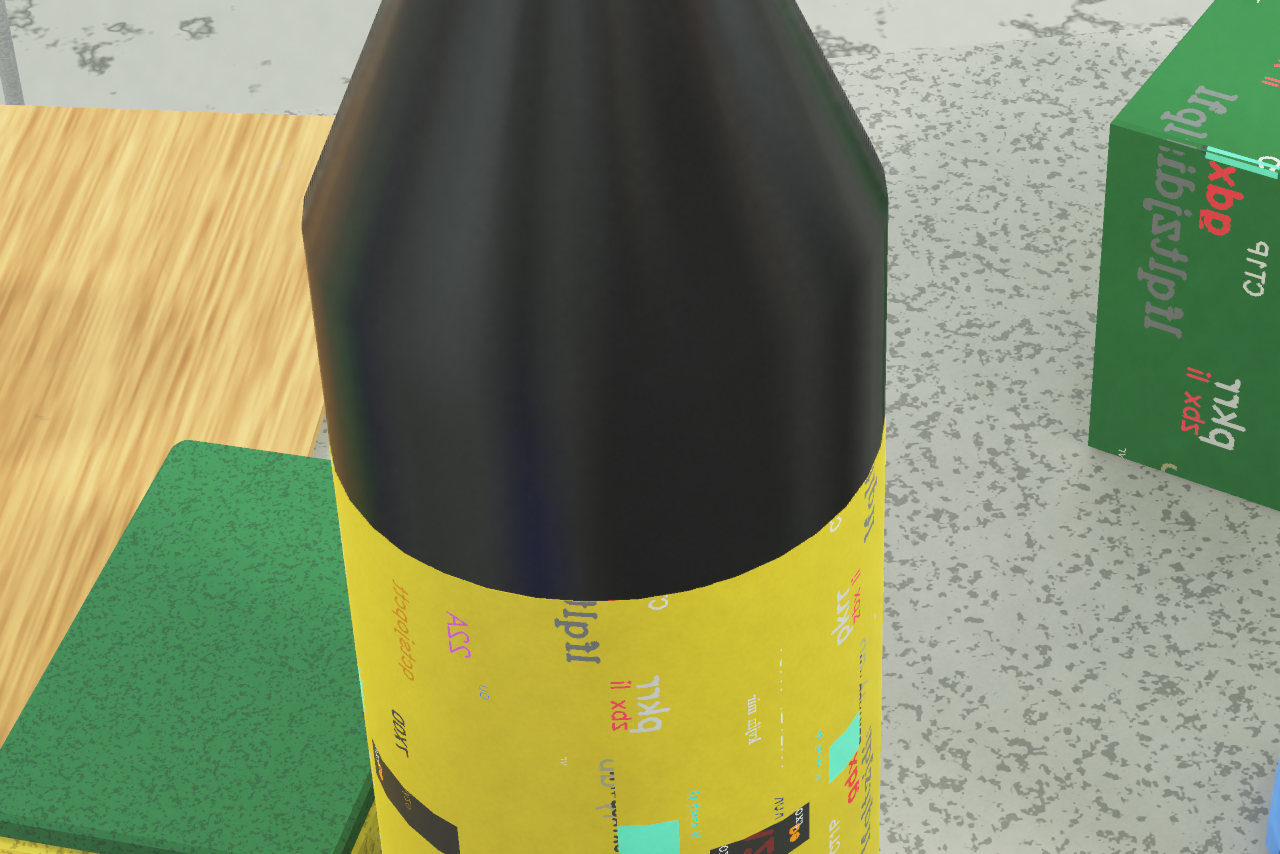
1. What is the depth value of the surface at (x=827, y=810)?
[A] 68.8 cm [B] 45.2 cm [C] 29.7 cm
B
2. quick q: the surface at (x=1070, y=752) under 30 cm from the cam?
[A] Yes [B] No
B
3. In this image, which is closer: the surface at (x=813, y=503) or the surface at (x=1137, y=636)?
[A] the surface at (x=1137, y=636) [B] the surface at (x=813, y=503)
B
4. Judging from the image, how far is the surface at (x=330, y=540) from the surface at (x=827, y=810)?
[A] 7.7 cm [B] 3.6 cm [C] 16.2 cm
C
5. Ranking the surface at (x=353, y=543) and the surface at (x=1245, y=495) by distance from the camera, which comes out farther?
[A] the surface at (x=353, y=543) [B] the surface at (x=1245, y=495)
B
